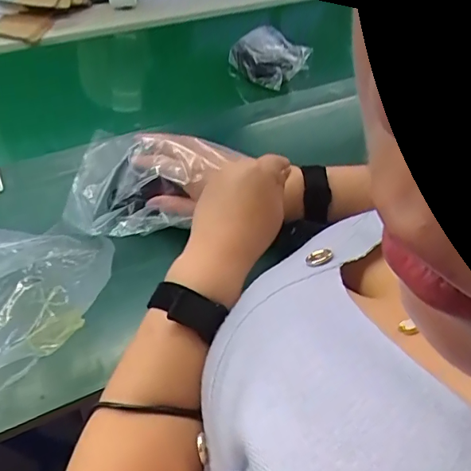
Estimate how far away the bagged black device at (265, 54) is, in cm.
68.6
